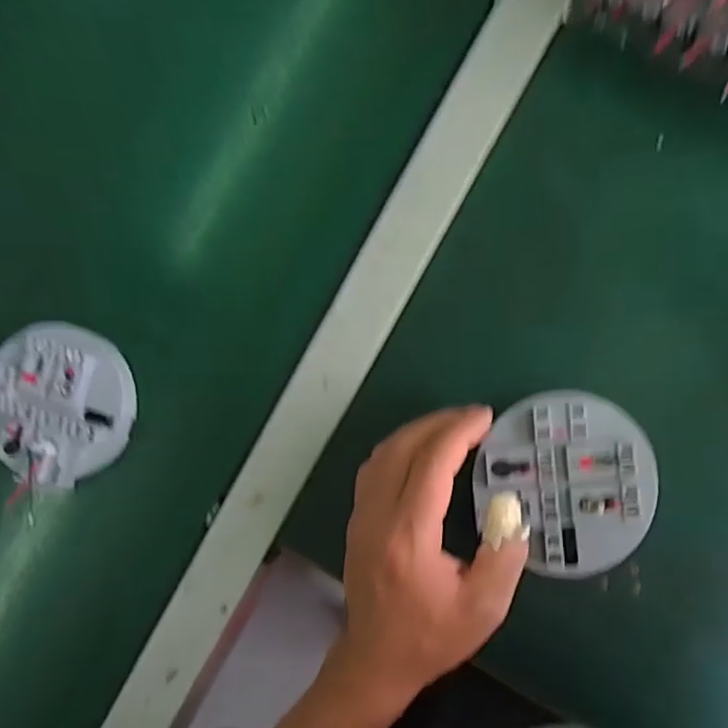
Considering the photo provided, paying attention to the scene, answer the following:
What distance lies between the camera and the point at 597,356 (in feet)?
1.25

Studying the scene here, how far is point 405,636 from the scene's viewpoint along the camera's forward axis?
284 mm

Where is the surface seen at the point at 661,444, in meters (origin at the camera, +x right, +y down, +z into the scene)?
(0.191, 0.053, 0.358)

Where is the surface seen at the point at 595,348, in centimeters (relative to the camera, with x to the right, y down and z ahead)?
(15.6, -0.8, 38.3)

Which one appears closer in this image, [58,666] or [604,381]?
[604,381]

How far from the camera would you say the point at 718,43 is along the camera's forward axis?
1.144 feet

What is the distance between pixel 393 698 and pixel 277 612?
0.774 feet

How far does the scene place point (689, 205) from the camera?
35.9 centimetres

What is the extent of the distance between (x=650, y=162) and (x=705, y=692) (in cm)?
32.4

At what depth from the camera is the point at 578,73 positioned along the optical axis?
1.216ft

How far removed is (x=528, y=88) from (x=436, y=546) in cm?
28.4

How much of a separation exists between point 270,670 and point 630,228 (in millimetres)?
460

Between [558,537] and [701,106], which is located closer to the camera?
[558,537]

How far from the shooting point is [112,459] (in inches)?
15.77

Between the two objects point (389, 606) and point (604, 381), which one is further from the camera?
point (604, 381)

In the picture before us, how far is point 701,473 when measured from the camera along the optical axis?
343mm

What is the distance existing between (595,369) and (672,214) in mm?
105

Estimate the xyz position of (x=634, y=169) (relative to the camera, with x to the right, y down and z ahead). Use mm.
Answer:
(170, -118, 369)

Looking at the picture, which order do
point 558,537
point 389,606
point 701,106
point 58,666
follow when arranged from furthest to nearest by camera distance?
point 58,666
point 701,106
point 558,537
point 389,606

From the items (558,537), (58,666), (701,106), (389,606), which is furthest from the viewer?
(58,666)

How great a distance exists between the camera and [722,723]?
31.2cm

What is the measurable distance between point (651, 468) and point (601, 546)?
0.173ft

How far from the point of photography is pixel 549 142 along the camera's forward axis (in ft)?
1.24
